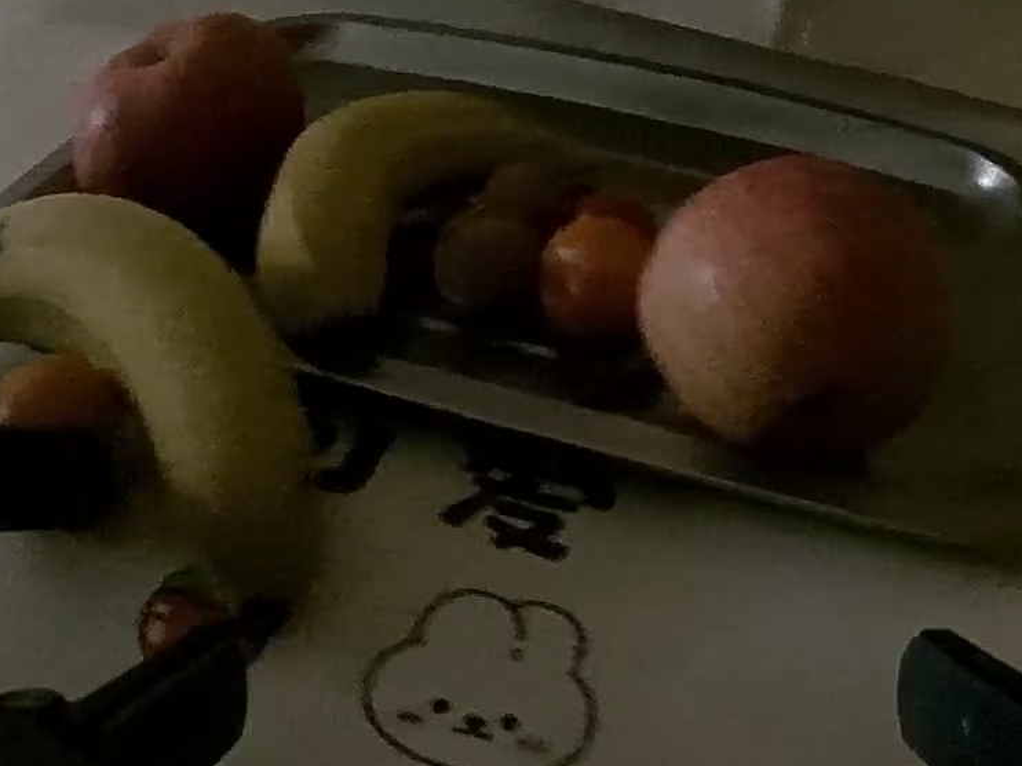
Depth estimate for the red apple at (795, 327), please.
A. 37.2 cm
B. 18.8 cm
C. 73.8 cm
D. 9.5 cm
B. 18.8 cm

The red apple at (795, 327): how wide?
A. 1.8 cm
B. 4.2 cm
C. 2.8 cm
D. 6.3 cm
D. 6.3 cm

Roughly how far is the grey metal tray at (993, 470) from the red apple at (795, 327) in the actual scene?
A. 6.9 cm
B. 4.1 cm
A. 6.9 cm

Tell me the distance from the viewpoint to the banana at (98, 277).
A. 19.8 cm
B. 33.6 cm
A. 19.8 cm

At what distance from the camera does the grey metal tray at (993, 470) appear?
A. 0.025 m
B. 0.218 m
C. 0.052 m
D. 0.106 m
B. 0.218 m

